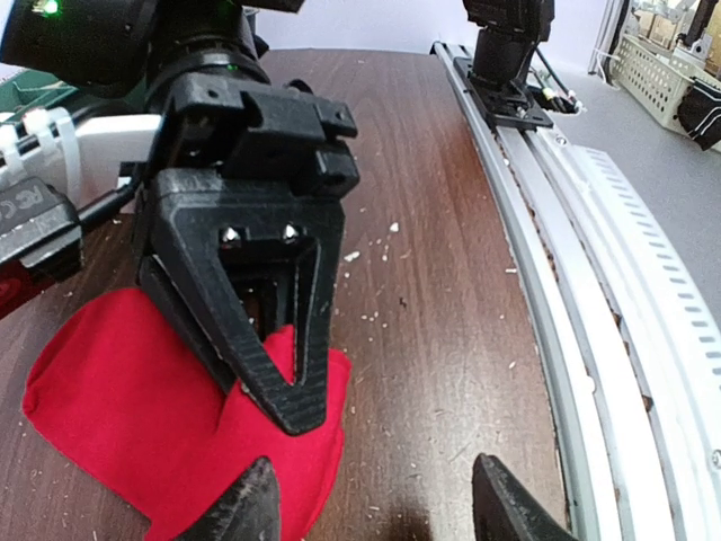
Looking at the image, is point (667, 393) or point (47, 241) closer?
point (47, 241)

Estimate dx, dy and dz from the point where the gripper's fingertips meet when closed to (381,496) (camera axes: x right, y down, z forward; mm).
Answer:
(3, 23, 25)

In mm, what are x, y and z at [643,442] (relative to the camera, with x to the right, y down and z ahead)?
(120, 71, 127)

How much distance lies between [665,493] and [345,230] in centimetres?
20.7

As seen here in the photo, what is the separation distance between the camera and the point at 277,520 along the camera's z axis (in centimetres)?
9.0

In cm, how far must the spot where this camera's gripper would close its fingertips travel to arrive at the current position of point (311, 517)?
3.5

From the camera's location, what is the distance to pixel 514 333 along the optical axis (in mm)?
167

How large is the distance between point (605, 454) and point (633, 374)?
0.153ft

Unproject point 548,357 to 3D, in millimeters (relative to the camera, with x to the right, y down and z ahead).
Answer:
(81, 35, 159)

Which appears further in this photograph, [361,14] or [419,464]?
[361,14]

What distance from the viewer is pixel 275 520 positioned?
0.287 feet

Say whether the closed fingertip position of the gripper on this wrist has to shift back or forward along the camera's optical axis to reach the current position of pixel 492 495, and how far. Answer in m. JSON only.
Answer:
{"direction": "back", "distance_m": 0.020}

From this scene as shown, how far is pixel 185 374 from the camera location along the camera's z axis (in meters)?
0.139

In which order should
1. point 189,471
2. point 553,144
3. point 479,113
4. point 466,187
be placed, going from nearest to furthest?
point 189,471 → point 466,187 → point 553,144 → point 479,113

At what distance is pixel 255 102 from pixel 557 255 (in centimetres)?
18.0

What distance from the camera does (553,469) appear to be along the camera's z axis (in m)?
0.124

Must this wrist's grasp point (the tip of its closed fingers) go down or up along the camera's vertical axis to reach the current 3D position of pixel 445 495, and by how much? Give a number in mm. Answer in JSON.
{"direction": "down", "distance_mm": 24}

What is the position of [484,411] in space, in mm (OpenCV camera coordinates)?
(46, 52, 141)

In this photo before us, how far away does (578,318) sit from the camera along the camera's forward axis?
17.3cm

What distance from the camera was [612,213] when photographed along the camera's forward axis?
0.756ft

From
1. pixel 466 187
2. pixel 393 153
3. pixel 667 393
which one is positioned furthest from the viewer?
pixel 393 153

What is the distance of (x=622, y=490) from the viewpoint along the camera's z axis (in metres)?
0.115

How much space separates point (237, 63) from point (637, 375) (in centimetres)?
22.8

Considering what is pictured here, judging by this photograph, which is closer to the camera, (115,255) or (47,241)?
(47,241)

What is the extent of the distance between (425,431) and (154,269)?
115 millimetres

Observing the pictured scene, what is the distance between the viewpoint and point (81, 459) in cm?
11.0

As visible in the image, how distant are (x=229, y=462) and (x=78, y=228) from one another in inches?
3.20
